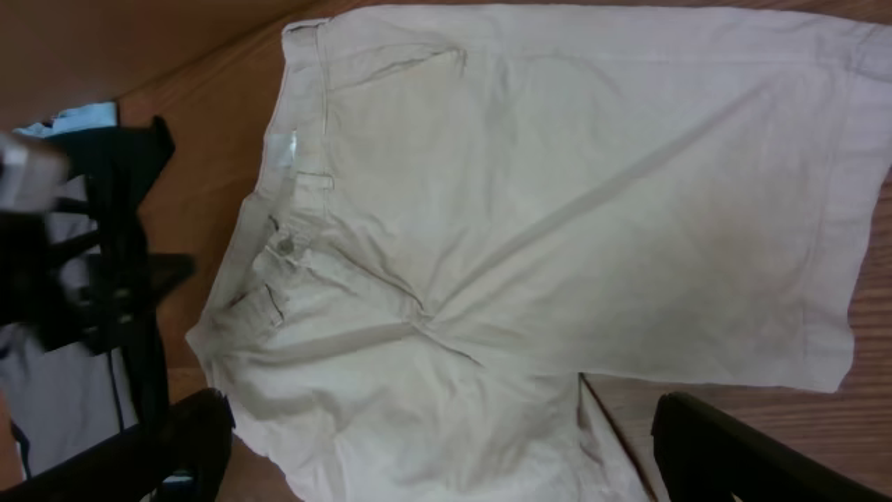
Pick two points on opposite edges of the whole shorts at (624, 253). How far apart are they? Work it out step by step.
Actual size ≈ 60.0 cm
Endpoints: (226, 253), (864, 253)
Apparent size = 864 − 226 = 638 px
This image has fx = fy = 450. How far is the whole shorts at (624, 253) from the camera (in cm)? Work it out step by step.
Depth = focal length × actual size ÷ apparent size = 450 × 60.0 ÷ 638 = 42.3 cm
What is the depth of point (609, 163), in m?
0.376
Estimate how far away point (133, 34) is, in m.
0.492
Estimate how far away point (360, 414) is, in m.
0.474
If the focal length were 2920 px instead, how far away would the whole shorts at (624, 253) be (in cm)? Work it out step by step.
Depth = focal length × actual size ÷ apparent size = 2920 × 60.0 ÷ 638 = 274.6 cm
